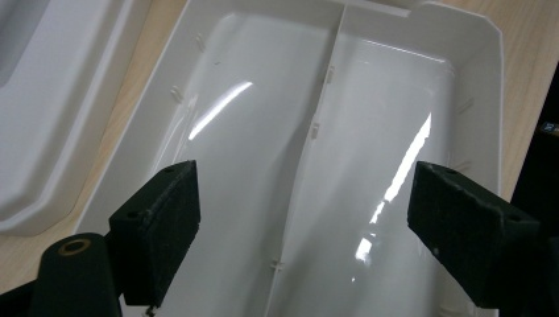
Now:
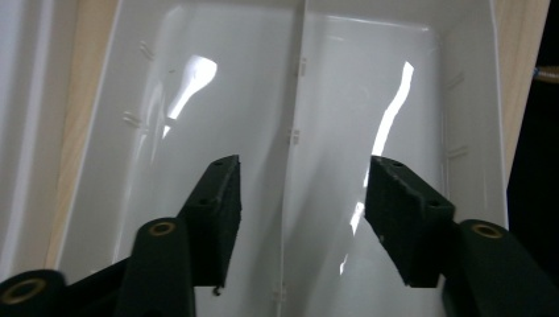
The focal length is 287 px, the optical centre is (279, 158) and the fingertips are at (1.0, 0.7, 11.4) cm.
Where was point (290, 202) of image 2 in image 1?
[298, 200]
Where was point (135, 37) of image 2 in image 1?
[194, 28]
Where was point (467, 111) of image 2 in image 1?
[473, 132]
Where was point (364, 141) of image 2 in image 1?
[376, 149]
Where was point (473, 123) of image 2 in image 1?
[478, 142]
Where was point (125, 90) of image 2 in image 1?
[178, 69]
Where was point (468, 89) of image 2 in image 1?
[476, 113]
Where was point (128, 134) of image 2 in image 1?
[170, 108]
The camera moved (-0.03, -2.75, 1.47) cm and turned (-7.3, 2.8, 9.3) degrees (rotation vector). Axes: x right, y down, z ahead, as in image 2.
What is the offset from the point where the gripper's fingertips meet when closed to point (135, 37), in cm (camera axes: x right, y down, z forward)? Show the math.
In image 1: (194, 28)
Lens distortion: small
Without the rotation = (194, 28) rotated by (7.3, -2.8, -9.3) degrees = (147, -3)
Parallax in y = -3 - 37 = -40 px
Pixels from centre = -3 - 158 = -161 px
Depth = (focal length × move down - pixels from centre × move ahead) / parallax = (287 × (-2.75) - (-161) × 1.47) / (-40) = (-789.25 - (-236.67)) / (-40) = -552.58 / (-40) = 13.8 cm
Right of the camera = (x - centre x) × depth / focal length = (135 - 279) × 13.8 / 287 = -6.9 cm
Down from the camera = (y - centre y) × depth / focal length = (37 - 158) × 13.8 / 287 = -5.8 cm
Offset = (right, down, depth) - fingertips = (-6.9, -5.8, 13.8) - (1.0, 0.7, 11.4) = (-7.9, -6.5, 2.4) cm
Between the fingers? no
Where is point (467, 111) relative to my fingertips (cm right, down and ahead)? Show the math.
In image 1: (473, 132)
Lens distortion: small
Without the rotation = (473, 132) rotated by (7.3, -2.8, -9.3) degrees = (448, 66)
Parallax in y = 66 - 111 = -45 px
Pixels from centre = 66 - 158 = -92 px
Depth = (focal length × move down - pixels from centre × move ahead) / parallax = (287 × (-2.75) - (-92) × 1.47) / (-45) = (-789.25 - (-135.24)) / (-45) = -654.01 / (-45) = 14.5 cm
Right of the camera = (x - centre x) × depth / focal length = (467 - 279) × 14.5 / 287 = 9.5 cm
Down from the camera = (y - centre y) × depth / focal length = (111 - 158) × 14.5 / 287 = -2.4 cm
Offset = (right, down, depth) - fingertips = (9.5, -2.4, 14.5) - (1.0, 0.7, 11.4) = (8.5, -3.1, 3.1) cm
Between the fingers? no
